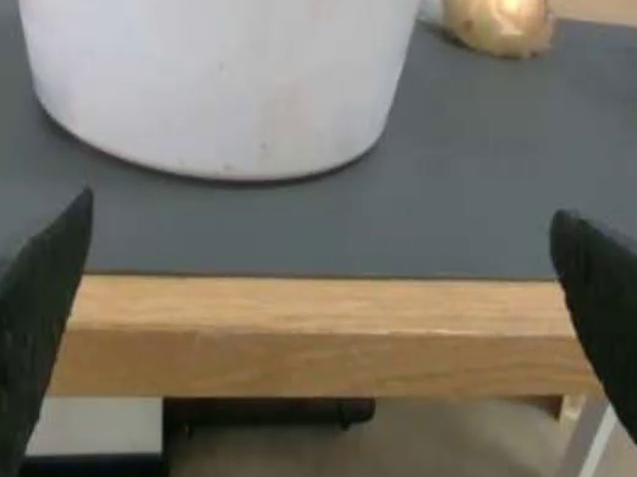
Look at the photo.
Of the pair the surface at (416, 442) and the surface at (490, 119), the one farther out is the surface at (416, 442).
The surface at (103, 428) has a depth from the camera of 41.1 inches.
Of the surface at (388, 414) and the surface at (394, 76), the one nearer the lens is the surface at (394, 76).
The distance from the camera to the surface at (75, 429) is 40.8 inches.
The distance between the camera and the surface at (23, 176) comes out to 10.0 inches.
The actual distance between the surface at (103, 428) and the surface at (75, 429) is close to 1.9 inches.
A straight line from the surface at (416, 442) to the surface at (490, 119) would be 39.0 inches long.
